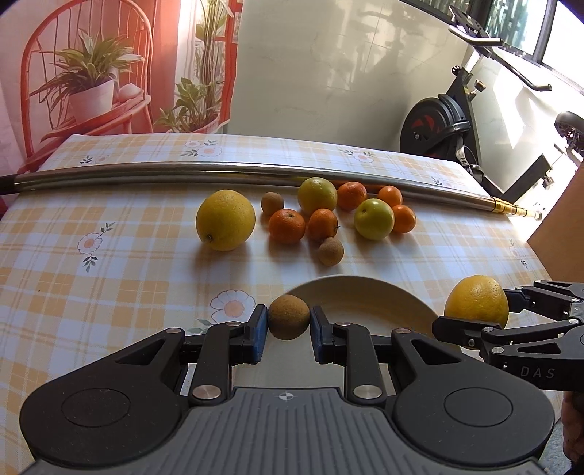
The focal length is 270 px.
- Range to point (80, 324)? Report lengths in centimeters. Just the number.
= 18.3
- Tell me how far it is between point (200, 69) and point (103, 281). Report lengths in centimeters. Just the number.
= 90.9
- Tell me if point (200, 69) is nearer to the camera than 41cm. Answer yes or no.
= No
